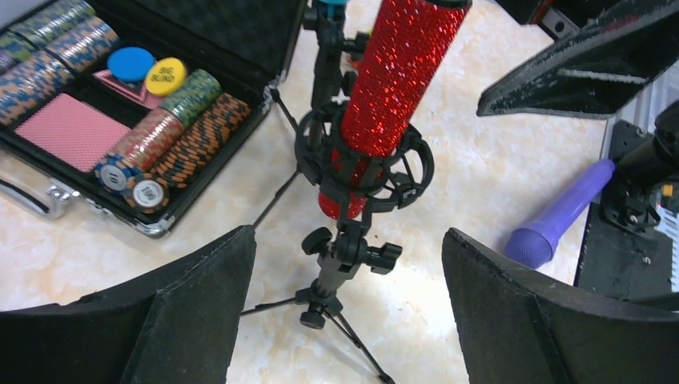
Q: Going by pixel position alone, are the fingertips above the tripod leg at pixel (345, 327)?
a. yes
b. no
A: a
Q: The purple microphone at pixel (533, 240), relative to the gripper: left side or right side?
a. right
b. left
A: a
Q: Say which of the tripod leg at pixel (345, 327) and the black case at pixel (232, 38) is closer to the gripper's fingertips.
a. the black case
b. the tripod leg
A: b
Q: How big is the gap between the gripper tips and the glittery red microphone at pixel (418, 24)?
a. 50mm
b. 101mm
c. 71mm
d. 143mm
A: b
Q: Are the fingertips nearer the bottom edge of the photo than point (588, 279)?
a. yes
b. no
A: b
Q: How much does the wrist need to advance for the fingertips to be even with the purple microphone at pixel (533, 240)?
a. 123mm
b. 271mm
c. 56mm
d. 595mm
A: a
